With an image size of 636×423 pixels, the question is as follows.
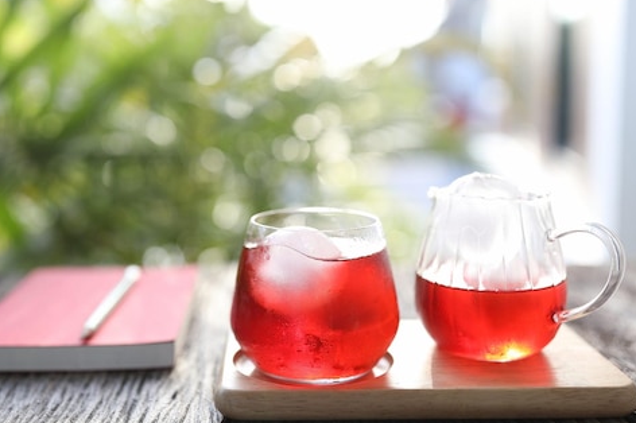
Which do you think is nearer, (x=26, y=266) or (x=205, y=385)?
(x=205, y=385)

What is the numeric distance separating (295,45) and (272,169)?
31 centimetres

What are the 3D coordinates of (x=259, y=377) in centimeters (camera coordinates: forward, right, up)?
(60, -4, -12)

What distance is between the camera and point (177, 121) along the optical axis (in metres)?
1.83

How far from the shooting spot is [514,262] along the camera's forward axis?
2.03 ft

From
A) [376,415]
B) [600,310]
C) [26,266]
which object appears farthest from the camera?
[26,266]

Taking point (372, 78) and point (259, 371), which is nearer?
point (259, 371)

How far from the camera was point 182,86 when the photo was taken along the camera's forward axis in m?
1.77

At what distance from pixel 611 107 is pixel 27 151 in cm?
151

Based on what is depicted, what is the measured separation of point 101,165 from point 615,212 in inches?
53.8

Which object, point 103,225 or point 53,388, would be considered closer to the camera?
point 53,388

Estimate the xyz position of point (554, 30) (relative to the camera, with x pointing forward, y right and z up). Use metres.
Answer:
(3.24, 0.91, 0.70)

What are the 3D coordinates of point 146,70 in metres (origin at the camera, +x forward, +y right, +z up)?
(1.75, -0.37, 0.30)

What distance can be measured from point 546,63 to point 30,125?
2.26 meters

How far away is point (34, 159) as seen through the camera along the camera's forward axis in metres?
1.76

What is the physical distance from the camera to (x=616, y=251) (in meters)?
0.62

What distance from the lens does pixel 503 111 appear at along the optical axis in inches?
164

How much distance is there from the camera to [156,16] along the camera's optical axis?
1.93 meters

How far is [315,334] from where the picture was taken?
58 cm

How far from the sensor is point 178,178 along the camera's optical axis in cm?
183

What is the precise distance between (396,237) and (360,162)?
26 centimetres

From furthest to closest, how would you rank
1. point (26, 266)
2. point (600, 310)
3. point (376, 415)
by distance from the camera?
point (26, 266) → point (600, 310) → point (376, 415)

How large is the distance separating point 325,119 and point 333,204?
0.67 ft
